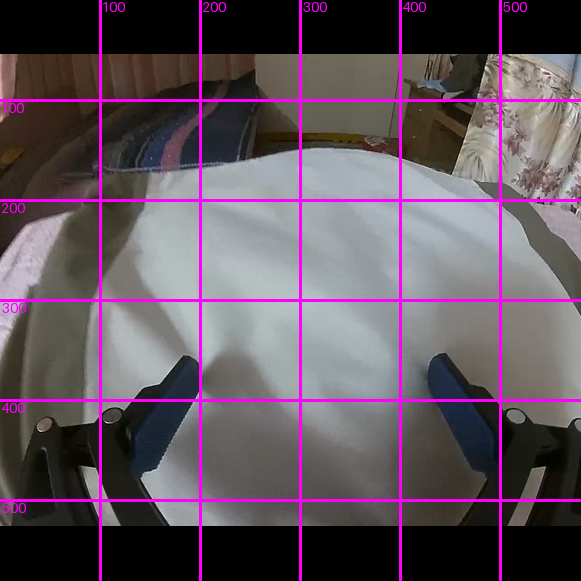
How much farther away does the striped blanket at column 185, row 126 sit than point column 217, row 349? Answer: 96 cm.
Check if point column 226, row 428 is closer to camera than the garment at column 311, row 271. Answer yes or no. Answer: Yes.
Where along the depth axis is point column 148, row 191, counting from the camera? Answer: 23 cm.
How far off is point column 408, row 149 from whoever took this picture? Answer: 164 cm.
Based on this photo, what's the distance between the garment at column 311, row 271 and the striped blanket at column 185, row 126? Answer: 132 cm.
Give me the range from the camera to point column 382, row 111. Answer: 200 cm.
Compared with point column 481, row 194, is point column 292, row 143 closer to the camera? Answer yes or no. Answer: No.
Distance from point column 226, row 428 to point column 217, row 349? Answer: 4 cm.
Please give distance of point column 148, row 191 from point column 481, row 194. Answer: 33 cm.
